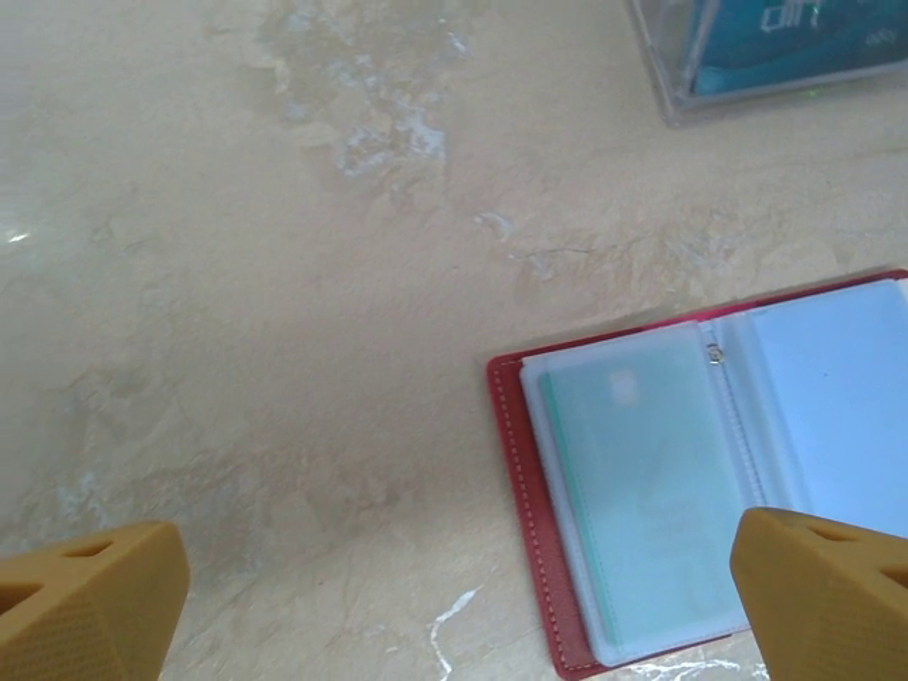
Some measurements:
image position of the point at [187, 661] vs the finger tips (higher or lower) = Lower.
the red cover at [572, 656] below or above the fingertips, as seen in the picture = Below.
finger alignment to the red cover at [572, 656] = 38 mm to the right, 96 mm down.
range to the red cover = 175 mm.
